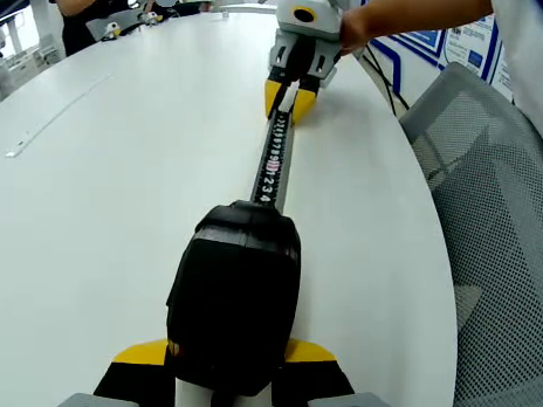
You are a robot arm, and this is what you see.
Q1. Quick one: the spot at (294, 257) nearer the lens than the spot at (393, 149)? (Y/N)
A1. Y

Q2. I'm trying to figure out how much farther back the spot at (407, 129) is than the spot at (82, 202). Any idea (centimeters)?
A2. Measured from the camera, the spot at (407, 129) sits behind the spot at (82, 202) by 17.2 centimetres.

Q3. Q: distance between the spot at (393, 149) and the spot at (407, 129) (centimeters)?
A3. The spot at (393, 149) and the spot at (407, 129) sit about 10.3 centimetres from each other.

